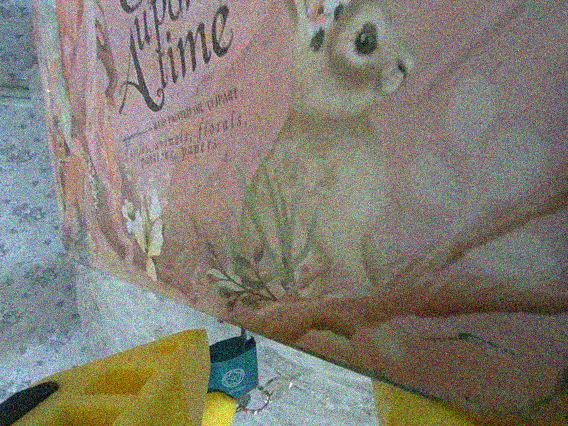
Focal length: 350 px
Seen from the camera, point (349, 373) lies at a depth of 0.18 metres.
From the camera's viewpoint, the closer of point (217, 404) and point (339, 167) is point (339, 167).
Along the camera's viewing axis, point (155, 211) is 0.12 metres out.
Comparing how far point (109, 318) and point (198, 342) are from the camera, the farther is point (109, 318).
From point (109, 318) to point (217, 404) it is 0.38 metres.
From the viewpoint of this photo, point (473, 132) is 0.05 metres away.
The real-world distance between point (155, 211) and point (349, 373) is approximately 0.13 metres.
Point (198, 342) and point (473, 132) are 0.07 metres apart.
